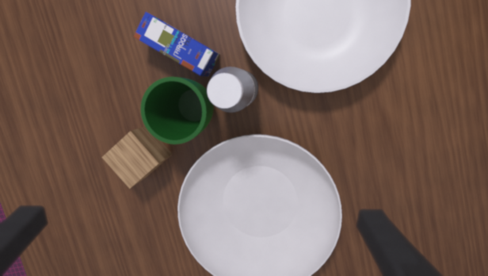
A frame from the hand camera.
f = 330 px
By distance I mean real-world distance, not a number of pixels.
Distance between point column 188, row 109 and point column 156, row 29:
102 millimeters
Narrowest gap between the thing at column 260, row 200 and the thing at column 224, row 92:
30 millimeters
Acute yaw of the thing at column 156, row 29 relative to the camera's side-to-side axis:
30 degrees
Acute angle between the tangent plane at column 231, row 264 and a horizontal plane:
49 degrees
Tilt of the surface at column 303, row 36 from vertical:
90 degrees
